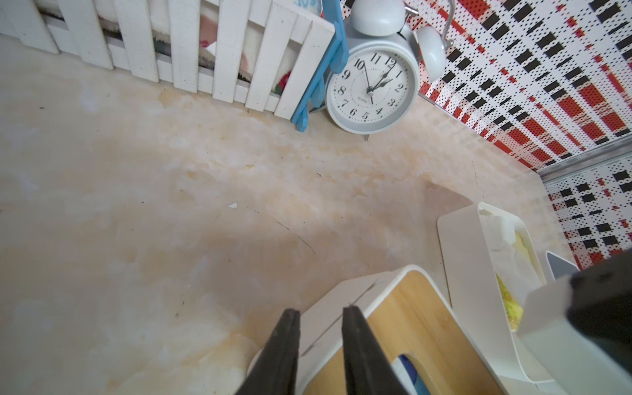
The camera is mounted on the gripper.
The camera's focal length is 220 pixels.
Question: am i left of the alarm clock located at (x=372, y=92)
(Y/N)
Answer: Y

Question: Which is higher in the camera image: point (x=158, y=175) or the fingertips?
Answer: point (x=158, y=175)

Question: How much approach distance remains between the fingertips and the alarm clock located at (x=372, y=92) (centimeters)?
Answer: 20.3 centimeters

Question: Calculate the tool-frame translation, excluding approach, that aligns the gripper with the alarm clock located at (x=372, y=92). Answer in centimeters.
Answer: right by 5.8 centimeters, then up by 7.2 centimeters

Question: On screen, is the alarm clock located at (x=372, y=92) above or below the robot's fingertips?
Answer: above

